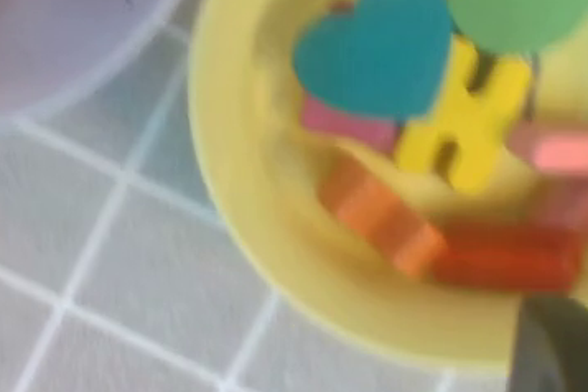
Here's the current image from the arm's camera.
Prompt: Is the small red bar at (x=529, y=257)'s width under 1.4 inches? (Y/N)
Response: Y

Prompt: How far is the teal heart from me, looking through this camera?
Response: ~8.8 inches

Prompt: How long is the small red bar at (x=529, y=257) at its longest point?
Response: ~1.2 inches

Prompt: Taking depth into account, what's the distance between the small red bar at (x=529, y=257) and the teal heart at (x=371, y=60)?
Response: ~2.2 inches

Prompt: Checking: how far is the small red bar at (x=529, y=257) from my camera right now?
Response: ~8.8 inches

